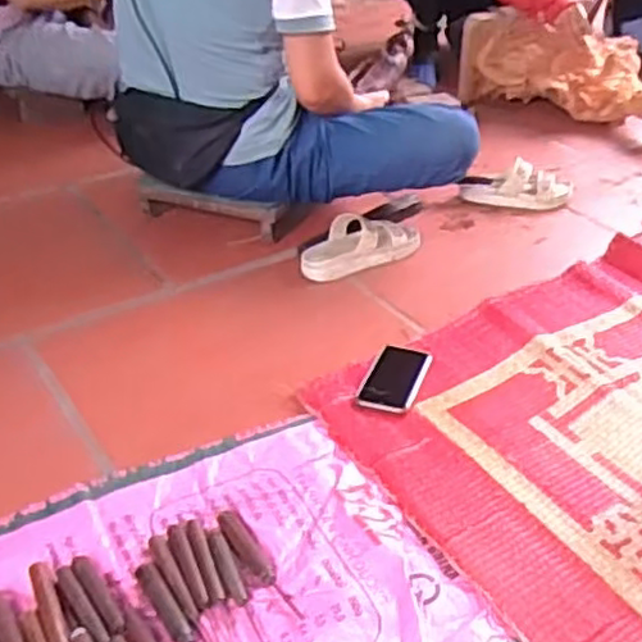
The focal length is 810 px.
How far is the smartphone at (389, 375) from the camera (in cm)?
115.7
